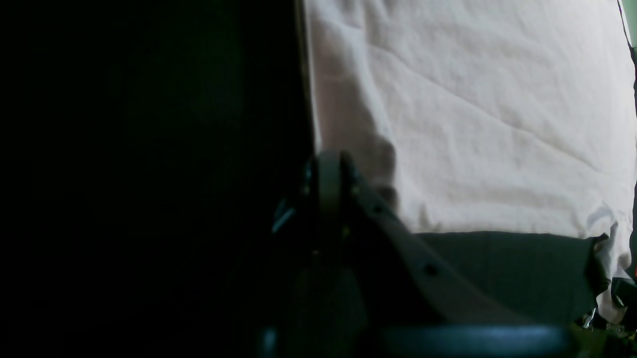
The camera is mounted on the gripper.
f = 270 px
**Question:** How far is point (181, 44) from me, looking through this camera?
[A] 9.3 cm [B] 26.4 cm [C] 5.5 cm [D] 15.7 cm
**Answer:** [A]

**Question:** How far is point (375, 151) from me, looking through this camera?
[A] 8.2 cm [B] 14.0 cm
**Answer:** [B]

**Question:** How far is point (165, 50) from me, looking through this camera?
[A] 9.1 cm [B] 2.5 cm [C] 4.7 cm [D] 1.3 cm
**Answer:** [A]

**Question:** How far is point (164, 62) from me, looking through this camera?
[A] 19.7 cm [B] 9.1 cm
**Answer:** [B]

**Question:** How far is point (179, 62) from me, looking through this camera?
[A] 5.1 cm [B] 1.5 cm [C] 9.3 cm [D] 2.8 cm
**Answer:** [C]

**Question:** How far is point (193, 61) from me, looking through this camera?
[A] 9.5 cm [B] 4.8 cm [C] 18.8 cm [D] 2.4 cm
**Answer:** [A]

